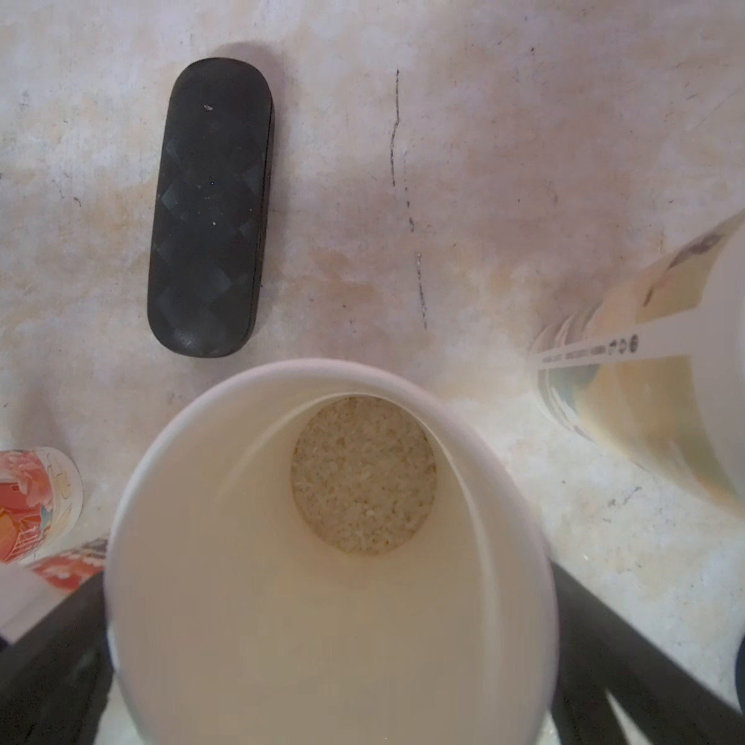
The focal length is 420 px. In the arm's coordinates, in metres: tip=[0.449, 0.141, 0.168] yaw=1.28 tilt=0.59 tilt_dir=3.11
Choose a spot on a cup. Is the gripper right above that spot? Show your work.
Cup: pixel (734, 368)
Spot straight below the gripper: (369, 486)
Gap right in the image ≈ 0.073 m
Gap up in the image ≈ 0.048 m
Image right, in the arm's axes = (cos(yaw), sin(yaw)) = (cos(1.28), sin(1.28)) = (0.287, 0.958)
Image up, in the arm's axes = (-sin(yaw), cos(yaw)) = (-0.958, 0.287)
Move = gap right × image right + gap up × image up = 0.073 × (0.287, 0.958) + 0.048 × (-0.958, 0.287) = (-0.025, 0.084) m
Target = tip + move = (0.449, 0.141) + (-0.025, 0.084) = (0.424, 0.225) m
Length of the move = √((-0.025)² + 0.084²) = 0.088 m
Lined up (within 0.02 m)? 0.088 ≥ 0.02, so no
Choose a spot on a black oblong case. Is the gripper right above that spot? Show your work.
Black oblong case: pixel (216, 151)
Spot straight below the gripper: (369, 486)
Gap right in the image ≈ -0.082 m
Gap up in the image ≈ 0.178 m
Image right, in the arm's axes = (cos(yaw), sin(yaw)) = (cos(1.28), sin(1.28)) = (0.287, 0.958)
Image up, in the arm's axes = (-sin(yaw), cos(yaw)) = (-0.958, 0.287)
Move = gap right × image right + gap up × image up = -0.082 × (0.287, 0.958) + 0.178 × (-0.958, 0.287) = (-0.194, -0.027) m
Target = tip + move = (0.449, 0.141) + (-0.194, -0.027) = (0.255, 0.114) m
Length of the move = √((-0.194)² + (-0.027)²) = 0.196 m
Lined up (within 0.02 m)? 0.196 ≥ 0.02, so no
